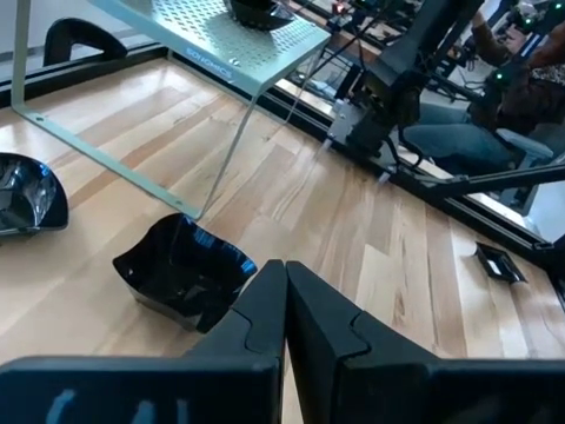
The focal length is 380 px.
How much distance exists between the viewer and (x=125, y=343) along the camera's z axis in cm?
25.2

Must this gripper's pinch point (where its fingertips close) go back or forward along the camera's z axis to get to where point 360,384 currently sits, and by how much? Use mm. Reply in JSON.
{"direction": "back", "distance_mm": 56}

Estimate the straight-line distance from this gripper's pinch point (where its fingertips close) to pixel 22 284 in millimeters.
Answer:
229

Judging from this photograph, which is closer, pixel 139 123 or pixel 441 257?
pixel 139 123

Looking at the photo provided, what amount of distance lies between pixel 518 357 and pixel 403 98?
1.194 ft

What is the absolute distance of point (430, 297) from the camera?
45.1 centimetres

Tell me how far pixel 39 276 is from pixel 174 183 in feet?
0.558

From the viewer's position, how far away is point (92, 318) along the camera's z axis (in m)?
0.254

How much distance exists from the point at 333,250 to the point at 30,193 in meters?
0.302

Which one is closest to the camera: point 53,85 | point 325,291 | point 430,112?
point 325,291

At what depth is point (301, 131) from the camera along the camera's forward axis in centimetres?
63.5

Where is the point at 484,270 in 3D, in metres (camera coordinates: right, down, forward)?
(0.283, 0.082, 0.556)

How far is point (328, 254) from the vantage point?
0.426m

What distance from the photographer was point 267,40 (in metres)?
0.385

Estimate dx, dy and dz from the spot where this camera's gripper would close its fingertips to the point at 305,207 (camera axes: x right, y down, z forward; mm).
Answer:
(25, -25, 364)

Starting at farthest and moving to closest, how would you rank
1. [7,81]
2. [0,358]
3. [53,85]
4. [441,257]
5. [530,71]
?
[530,71]
[441,257]
[53,85]
[7,81]
[0,358]

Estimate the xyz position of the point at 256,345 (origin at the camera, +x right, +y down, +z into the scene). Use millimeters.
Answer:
(-4, 21, 60)

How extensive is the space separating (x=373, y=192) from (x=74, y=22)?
18.43 inches

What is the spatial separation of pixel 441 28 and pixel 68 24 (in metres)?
0.491

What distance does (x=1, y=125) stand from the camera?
1.130 ft

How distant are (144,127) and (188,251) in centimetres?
20.5

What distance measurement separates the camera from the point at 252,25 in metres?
0.397

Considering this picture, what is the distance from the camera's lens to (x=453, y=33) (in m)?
0.540

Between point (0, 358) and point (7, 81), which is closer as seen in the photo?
point (0, 358)

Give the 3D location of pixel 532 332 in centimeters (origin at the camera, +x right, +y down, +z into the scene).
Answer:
(30.9, 15.0, 49.1)

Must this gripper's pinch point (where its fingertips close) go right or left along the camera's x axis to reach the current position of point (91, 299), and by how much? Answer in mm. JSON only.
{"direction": "left", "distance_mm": 140}

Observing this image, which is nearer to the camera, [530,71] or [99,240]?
[99,240]
